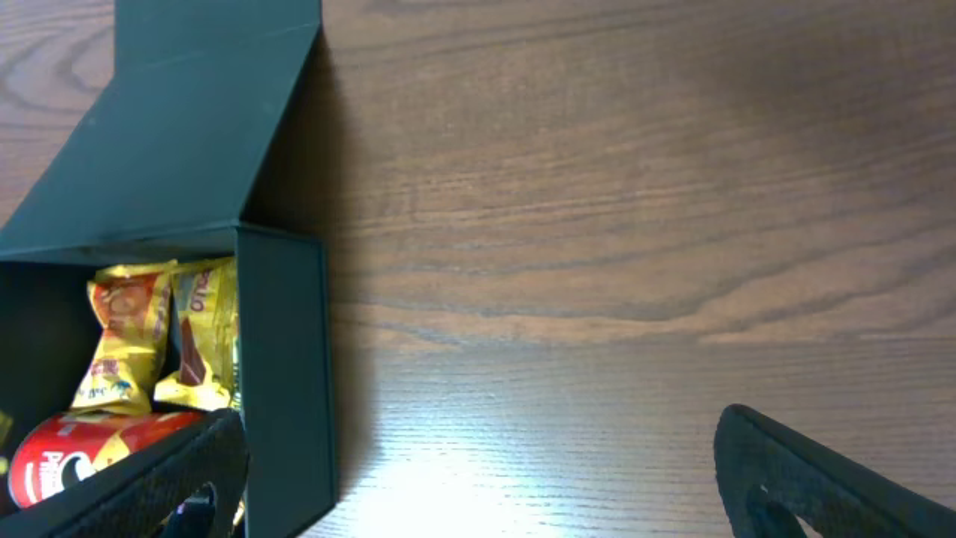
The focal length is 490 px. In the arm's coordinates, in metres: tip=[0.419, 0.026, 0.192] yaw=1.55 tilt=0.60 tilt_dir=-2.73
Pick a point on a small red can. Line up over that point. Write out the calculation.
Small red can: pixel (78, 443)
Going straight down, the gripper lands at: (567, 361)
Offset right in the picture ≈ -0.296 m
Offset up in the picture ≈ -0.054 m
Picture right, in the arm's axes = (cos(yaw), sin(yaw)) = (cos(1.55), sin(1.55)) = (0.021, 1.000)
Picture up, in the arm's axes = (-sin(yaw), cos(yaw)) = (-1.000, 0.021)
Move = offset right * picture right + offset up * picture up = -0.296 * (0.021, 1.000) + (-0.054) * (-1.000, 0.021) = (0.048, -0.297) m
Goal = tip + move = (0.419, 0.026) + (0.048, -0.297) = (0.467, -0.271) m
Distance to move = sqrt(0.048^2 + (-0.297)^2) = 0.301 m
Already lined up (within 0.02 m)? 0.301 >= 0.02, so no
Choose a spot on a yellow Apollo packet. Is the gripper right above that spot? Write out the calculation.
Yellow Apollo packet: pixel (197, 387)
Going straight down, the gripper lands at: (567, 361)
Offset right in the picture ≈ -0.233 m
Offset up in the picture ≈ -0.021 m
Picture right, in the arm's axes = (cos(yaw), sin(yaw)) = (cos(1.55), sin(1.55)) = (0.021, 1.000)
Picture up, in the arm's axes = (-sin(yaw), cos(yaw)) = (-1.000, 0.021)
Move = offset right * picture right + offset up * picture up = -0.233 * (0.021, 1.000) + (-0.021) * (-1.000, 0.021) = (0.016, -0.233) m
Goal = tip + move = (0.419, 0.026) + (0.016, -0.233) = (0.435, -0.207) m
Distance to move = sqrt(0.016^2 + (-0.233)^2) = 0.234 m
Lined up (within 0.02 m)? 0.234 >= 0.02, so no
